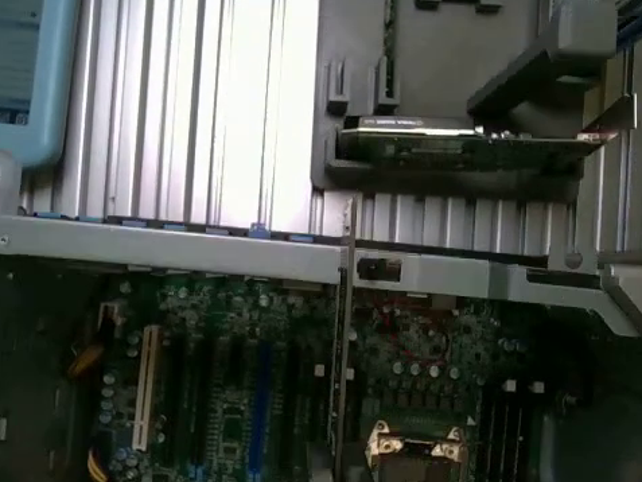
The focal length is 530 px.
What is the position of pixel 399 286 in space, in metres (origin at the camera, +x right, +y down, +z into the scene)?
(0.035, 0.021, 0.241)

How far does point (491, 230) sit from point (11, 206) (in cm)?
33.1

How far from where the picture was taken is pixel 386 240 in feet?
1.35

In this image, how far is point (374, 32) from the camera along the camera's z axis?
0.41 m

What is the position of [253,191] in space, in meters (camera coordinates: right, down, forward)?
(-0.052, -0.037, 0.404)

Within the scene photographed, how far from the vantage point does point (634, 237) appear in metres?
0.42

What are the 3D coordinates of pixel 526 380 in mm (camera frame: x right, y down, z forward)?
(150, 102, 391)

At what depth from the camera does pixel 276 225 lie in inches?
15.88

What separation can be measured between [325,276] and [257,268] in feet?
0.10

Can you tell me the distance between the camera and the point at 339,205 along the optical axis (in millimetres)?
409

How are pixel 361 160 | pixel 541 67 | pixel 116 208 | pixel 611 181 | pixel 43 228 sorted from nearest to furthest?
pixel 43 228 < pixel 541 67 < pixel 361 160 < pixel 116 208 < pixel 611 181

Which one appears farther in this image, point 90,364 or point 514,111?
point 514,111

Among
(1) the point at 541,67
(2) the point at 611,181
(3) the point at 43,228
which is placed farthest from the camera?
(2) the point at 611,181

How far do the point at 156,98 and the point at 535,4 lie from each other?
29.8cm

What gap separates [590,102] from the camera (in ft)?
1.40

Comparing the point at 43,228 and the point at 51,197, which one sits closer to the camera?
the point at 43,228

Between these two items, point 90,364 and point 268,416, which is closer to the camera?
point 90,364

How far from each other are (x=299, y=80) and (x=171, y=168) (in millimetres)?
120

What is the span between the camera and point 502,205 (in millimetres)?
423

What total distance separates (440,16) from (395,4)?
36 mm

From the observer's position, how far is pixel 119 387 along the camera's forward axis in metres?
0.37

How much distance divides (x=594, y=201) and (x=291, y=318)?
253 millimetres

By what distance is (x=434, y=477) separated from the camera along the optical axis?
387 mm
